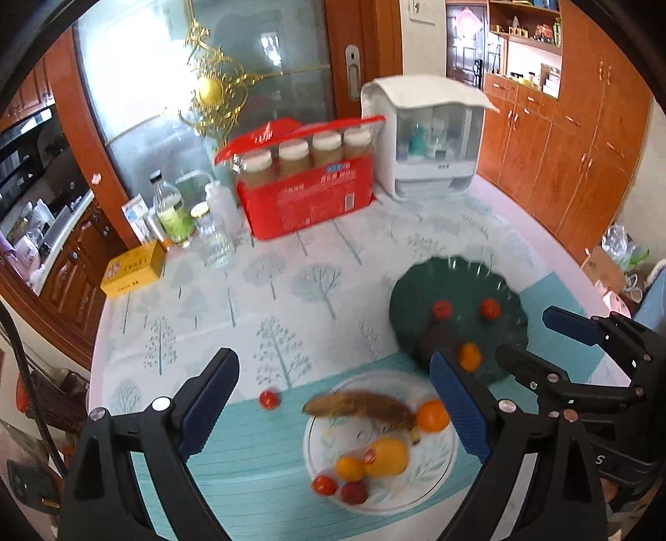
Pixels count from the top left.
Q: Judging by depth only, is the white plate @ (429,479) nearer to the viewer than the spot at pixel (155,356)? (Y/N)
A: Y.
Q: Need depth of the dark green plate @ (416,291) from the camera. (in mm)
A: Approximately 406 mm.
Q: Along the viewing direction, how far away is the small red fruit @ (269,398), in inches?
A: Approximately 12.1 in.
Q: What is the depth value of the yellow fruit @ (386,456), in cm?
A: Approximately 23.1 cm.
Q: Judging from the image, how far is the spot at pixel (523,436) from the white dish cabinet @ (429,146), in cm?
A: Approximately 58.6 cm.
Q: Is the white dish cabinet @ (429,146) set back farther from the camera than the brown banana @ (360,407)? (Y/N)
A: Y.
